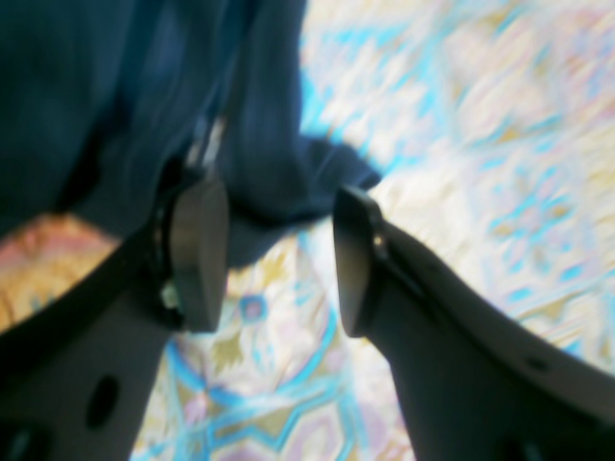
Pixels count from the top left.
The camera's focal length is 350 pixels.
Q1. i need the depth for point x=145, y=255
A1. 77 mm

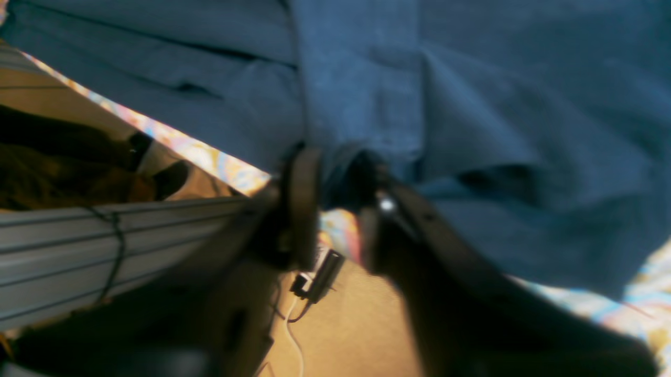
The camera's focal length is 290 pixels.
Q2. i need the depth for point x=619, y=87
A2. 110 mm

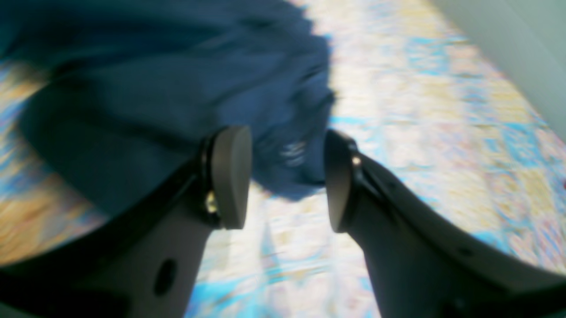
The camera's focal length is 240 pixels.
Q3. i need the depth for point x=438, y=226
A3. 60 mm

